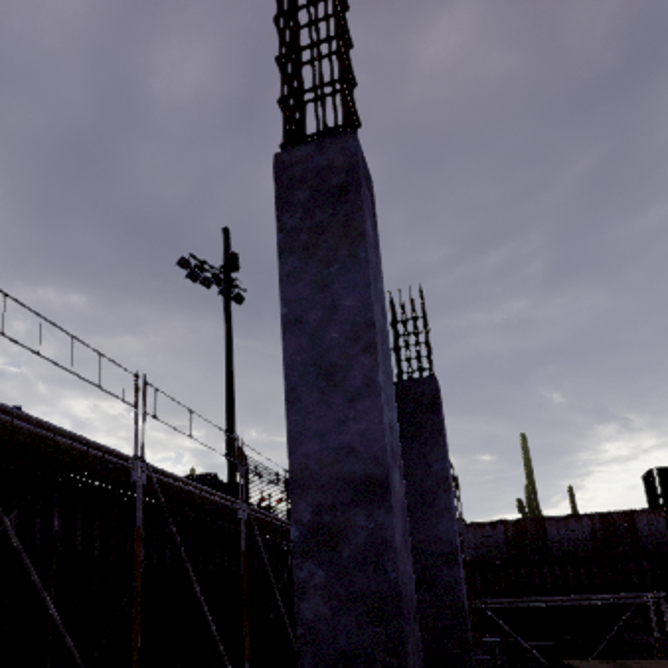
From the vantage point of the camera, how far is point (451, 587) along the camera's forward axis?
7866mm

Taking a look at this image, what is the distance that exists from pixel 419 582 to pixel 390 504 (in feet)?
16.5

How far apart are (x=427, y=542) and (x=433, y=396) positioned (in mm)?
1997

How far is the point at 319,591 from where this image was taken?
3436 mm

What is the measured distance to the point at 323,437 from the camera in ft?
12.5

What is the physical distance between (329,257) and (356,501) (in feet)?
5.29

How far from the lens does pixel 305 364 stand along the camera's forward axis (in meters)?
4.03

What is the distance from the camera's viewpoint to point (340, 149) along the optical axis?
15.1 feet

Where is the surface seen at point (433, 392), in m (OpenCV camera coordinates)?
(1.35, 0.85, 8.97)

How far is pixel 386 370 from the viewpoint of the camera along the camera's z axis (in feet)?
13.8

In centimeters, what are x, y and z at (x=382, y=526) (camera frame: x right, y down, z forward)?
(27, 109, 350)

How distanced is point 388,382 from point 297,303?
0.79m

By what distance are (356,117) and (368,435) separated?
8.83 feet

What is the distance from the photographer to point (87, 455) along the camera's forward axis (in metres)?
8.50

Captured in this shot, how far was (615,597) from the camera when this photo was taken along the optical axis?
51.8ft

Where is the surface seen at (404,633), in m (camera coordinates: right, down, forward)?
(0.38, 1.60, 3.25)

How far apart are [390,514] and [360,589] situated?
0.45 meters

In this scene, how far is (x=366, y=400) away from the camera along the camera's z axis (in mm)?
3834
